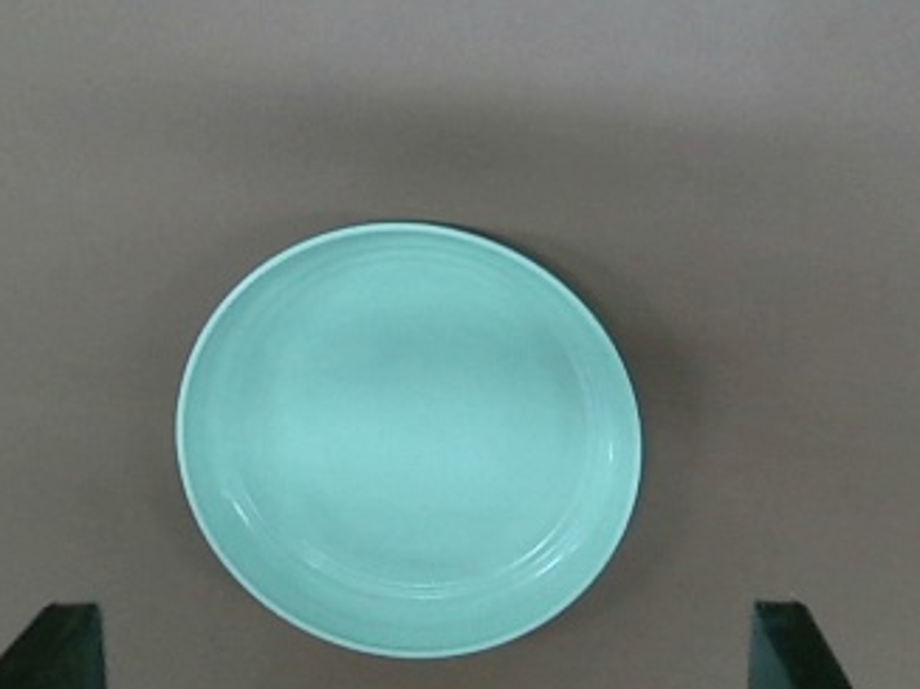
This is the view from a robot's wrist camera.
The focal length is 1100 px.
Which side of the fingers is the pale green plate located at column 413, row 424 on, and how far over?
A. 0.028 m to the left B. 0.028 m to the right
A
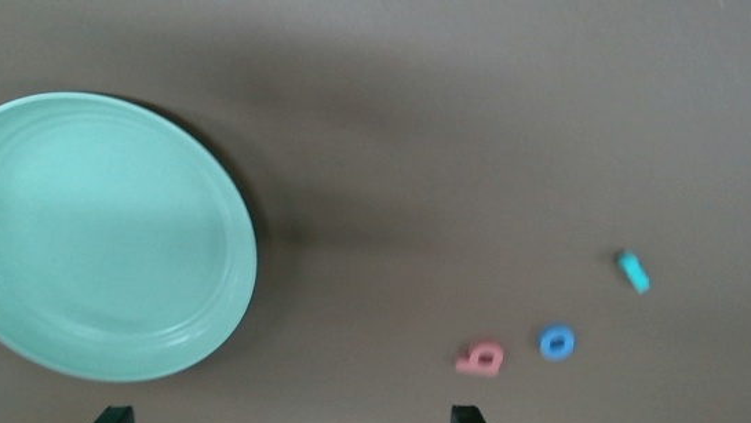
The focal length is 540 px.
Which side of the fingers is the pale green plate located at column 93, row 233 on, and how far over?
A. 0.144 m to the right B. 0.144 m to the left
B
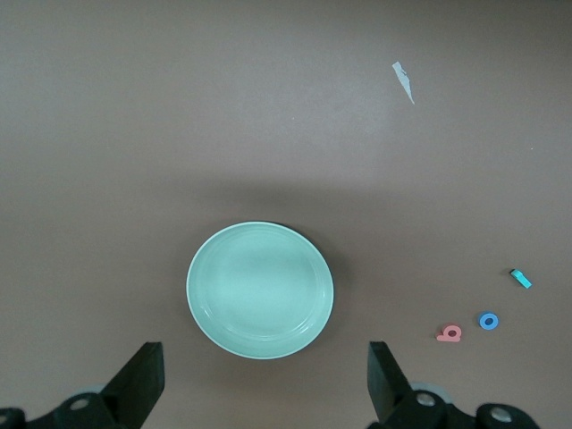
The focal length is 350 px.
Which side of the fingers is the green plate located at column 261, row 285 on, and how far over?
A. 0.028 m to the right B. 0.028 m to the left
B
